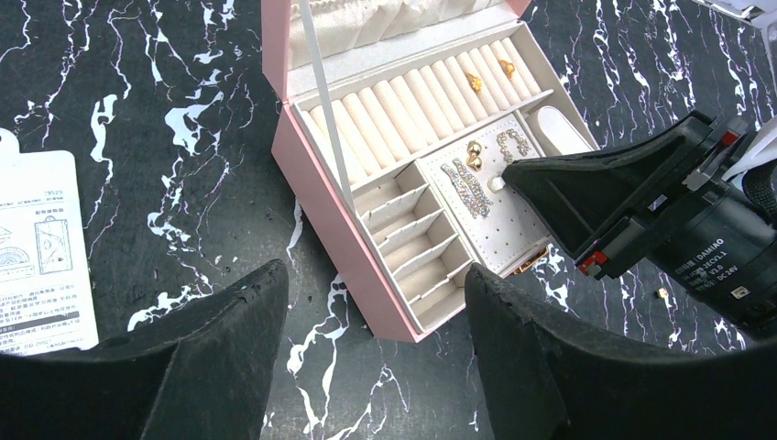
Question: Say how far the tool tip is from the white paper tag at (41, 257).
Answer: 23.0 cm

